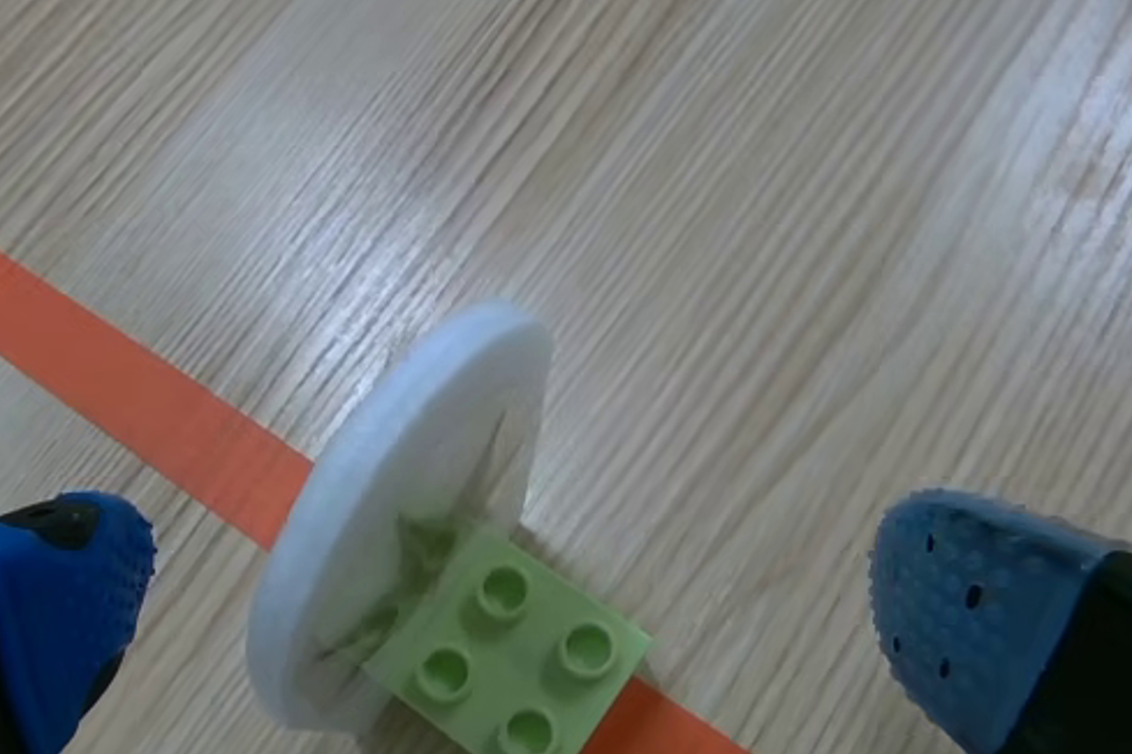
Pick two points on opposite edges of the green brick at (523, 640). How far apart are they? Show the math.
Physical size ≈ 3.2 cm
Edges: (449, 738), (568, 582)
Size in pixels = sqrt((568 - 449)^2 + (738 - 582)^2) = 196 px
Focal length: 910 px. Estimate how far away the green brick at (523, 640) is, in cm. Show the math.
Distance = focal length * physical size / size in pixels = 910 * 3.2 / 196 = 14.9 cm
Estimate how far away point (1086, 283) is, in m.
0.173
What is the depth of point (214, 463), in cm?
19.3
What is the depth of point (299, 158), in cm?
21.5
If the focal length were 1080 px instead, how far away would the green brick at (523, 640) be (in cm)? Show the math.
Distance = focal length * physical size / size in pixels = 1080 * 3.2 / 196 = 17.6 cm
